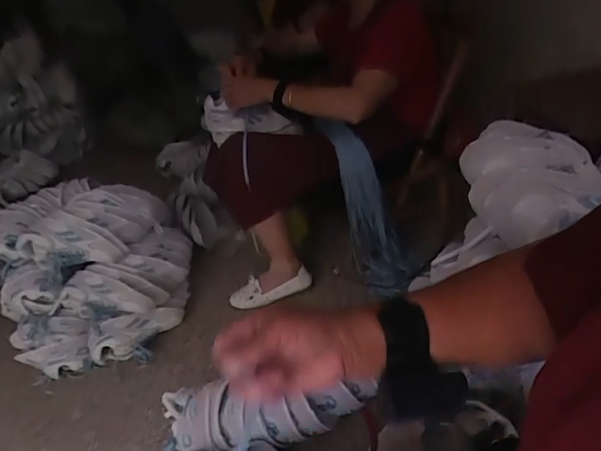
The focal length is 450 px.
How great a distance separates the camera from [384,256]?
47.70 inches

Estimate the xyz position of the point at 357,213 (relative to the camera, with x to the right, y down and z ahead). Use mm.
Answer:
(149, -32, 1161)

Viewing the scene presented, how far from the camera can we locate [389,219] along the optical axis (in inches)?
46.39

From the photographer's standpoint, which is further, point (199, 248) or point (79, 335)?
point (199, 248)

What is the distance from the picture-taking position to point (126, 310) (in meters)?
1.200

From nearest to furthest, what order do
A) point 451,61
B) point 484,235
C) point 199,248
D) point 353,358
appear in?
point 353,358 → point 484,235 → point 451,61 → point 199,248

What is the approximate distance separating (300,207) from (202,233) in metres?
0.453

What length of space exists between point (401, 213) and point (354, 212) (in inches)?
5.17

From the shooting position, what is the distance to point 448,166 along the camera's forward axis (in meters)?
1.178

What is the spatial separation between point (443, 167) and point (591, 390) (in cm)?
100.8

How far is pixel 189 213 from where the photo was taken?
1.467 metres

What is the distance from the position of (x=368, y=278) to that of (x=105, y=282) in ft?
2.276

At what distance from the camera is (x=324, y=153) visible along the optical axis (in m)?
1.073

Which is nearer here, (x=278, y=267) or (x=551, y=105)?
(x=551, y=105)

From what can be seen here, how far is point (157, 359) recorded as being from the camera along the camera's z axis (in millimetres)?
1202

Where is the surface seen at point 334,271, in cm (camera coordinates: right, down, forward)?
(9.3, 12.4, 120.7)

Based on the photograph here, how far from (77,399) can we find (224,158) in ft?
2.331

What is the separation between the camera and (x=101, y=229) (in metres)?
1.203

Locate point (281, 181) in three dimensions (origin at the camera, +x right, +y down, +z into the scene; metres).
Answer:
(-0.046, -0.106, 1.092)

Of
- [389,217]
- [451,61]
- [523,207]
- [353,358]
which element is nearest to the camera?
[353,358]

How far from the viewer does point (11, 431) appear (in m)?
1.112

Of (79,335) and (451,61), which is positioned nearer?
(451,61)

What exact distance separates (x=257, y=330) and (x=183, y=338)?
37.02 inches
